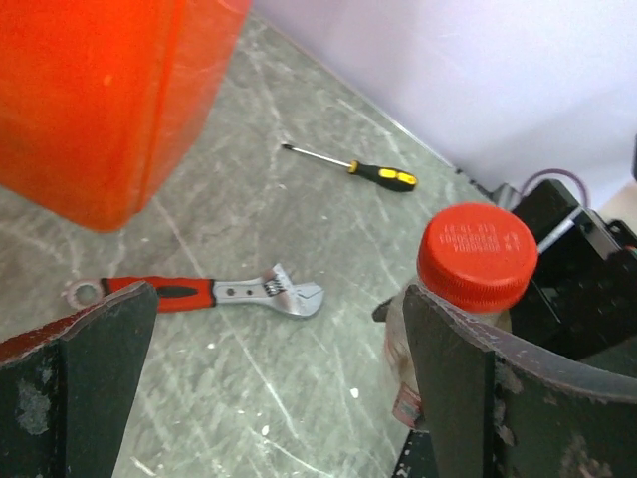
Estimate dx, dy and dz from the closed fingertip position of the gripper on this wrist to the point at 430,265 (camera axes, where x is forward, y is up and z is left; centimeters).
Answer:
(0.7, 0.9, -5.4)

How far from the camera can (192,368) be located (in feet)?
1.310

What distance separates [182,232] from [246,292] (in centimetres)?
9.7

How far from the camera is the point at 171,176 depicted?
49.1 cm

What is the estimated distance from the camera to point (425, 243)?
15.8 centimetres

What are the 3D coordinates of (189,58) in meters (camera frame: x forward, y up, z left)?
(0.312, 0.133, 0.095)

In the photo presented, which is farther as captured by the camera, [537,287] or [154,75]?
[154,75]

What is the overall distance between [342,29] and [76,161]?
1.751 feet

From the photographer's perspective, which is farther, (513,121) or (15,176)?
(513,121)

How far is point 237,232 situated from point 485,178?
49.2 centimetres

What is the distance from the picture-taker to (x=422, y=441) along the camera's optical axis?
1.514 feet

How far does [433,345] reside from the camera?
12.0 cm

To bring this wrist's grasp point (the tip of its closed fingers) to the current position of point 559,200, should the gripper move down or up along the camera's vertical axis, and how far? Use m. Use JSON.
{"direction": "up", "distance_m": 0.038}

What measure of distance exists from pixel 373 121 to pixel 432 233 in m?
0.575

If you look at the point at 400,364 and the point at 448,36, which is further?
the point at 448,36

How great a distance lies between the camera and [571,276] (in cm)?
23.8

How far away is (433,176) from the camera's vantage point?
2.279 ft

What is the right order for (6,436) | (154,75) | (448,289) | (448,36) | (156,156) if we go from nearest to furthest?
(6,436) → (448,289) → (154,75) → (156,156) → (448,36)

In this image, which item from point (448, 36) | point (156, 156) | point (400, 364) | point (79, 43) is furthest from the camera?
point (448, 36)

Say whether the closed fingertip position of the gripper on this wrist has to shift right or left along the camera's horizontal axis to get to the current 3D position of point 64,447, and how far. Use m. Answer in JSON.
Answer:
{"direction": "left", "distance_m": 0.040}

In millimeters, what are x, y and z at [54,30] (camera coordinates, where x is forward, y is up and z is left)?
(235, 119, 150)

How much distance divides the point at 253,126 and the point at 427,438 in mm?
438

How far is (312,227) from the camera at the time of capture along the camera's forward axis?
542 mm

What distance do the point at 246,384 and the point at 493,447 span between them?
0.360 meters

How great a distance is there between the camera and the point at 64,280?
0.388 meters

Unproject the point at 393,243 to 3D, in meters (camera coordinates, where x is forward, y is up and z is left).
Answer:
(0.587, -0.006, -0.101)

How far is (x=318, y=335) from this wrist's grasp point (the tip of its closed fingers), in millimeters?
337
